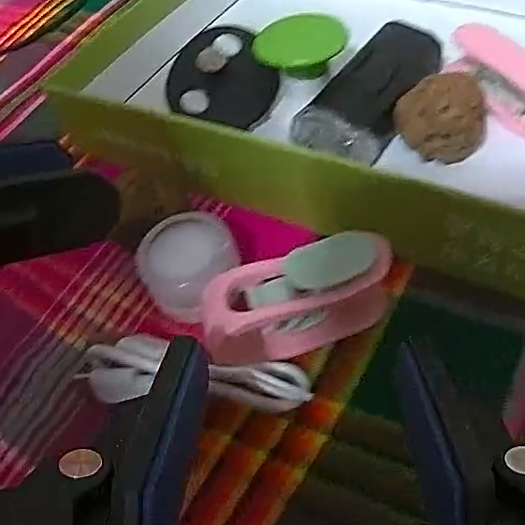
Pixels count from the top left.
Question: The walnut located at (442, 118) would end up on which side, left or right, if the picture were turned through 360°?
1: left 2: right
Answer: 2: right

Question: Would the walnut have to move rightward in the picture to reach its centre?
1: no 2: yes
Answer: 1: no

